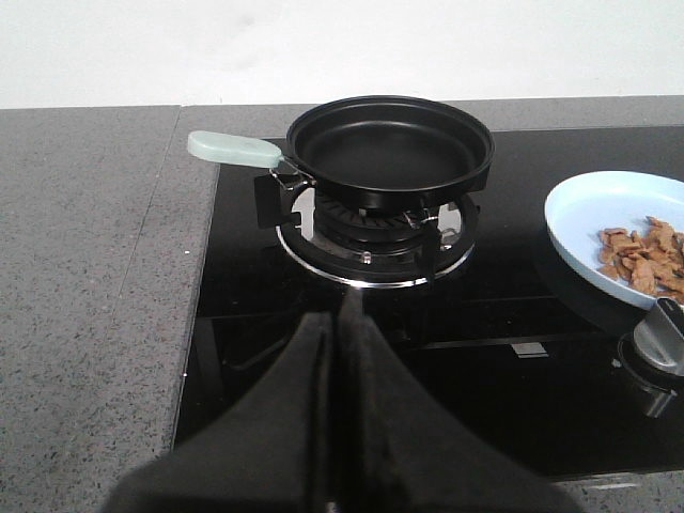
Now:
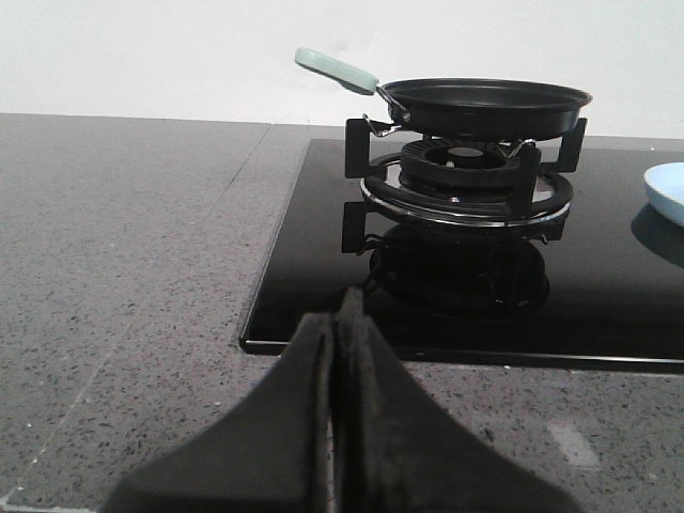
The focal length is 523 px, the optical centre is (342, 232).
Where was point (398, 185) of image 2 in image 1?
[312, 233]
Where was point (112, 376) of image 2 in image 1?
out of view
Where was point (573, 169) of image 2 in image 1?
[482, 186]
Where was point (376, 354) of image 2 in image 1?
on the gripper
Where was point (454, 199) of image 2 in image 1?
[366, 256]
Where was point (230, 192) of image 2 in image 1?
[141, 248]
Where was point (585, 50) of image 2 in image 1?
[503, 15]
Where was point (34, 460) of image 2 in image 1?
out of view
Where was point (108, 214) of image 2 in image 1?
[14, 303]
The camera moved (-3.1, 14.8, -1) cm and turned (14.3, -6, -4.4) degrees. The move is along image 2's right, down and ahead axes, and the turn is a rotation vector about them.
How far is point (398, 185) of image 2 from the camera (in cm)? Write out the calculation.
In image 1: (312, 233)
Lens distortion: small
Corrected for the turn = (312, 233) rotated by (-14.3, 6, 4.4) degrees = (362, 366)
Disparity in y = 366 - 185 = 181 px
Pixels from centre = 366 - 232 = 134 px
Depth = (focal length * move down - pixels from centre * move ahead) / disparity = (523 * 14.8 - 134 * (-1)) / 181 = (7740.4 - (-134)) / 181 = 7874.4 / 181 = 43.5 cm
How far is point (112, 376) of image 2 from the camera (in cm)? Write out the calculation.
In image 1: out of view, so can't triangulate
Depth by eye: about 23.2 cm
